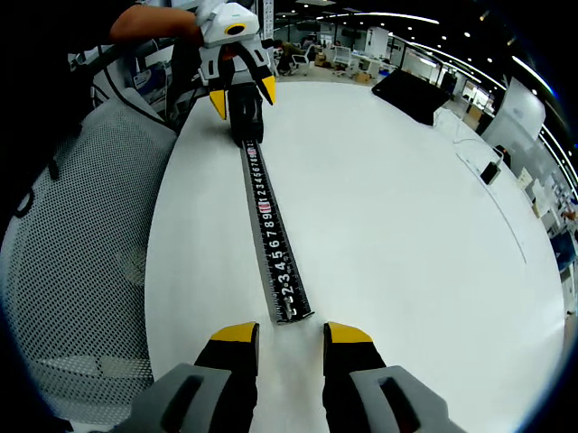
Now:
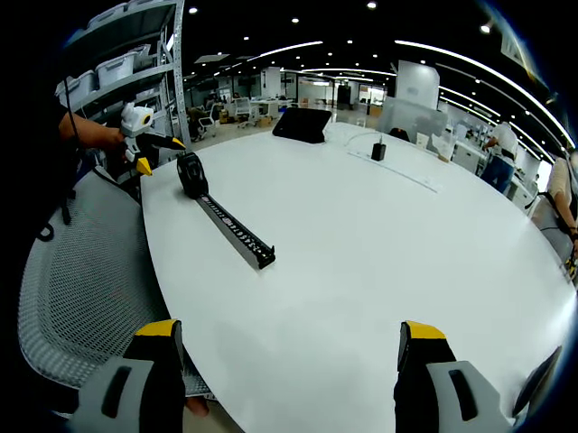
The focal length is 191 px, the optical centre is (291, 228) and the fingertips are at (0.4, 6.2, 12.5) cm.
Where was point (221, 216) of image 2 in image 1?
[261, 193]
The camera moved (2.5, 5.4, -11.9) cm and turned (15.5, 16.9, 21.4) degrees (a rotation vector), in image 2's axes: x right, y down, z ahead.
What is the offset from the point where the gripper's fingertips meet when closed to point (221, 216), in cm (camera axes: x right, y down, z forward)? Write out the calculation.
In image 1: (261, 193)
Lens distortion: small
With the camera's turn undone = (261, 193) rotated by (-15.5, -16.9, -21.4) degrees = (198, 269)
Disparity in y = 269 − 216 = 53 px
Pixels from centre = 269 − 228 = 41 px
Depth = (focal length × move down − pixels from centre × move ahead) / disparity = (191 × 5.4 − 41 × (-11.9)) / 53 = (1031.4 − (-487.9)) / 53 = 1519.3 / 53 = 28.7 cm
Right of the camera ≈ -10.9 cm
Down from the camera ≈ -2.0 cm
Offset = (right, down, depth) − fingertips = (-10.9, -2.0, 28.7) − (0.4, 6.2, 12.5) = (-11.3, -8.2, 16.2) cm
Is that point where the fingertips would close? no
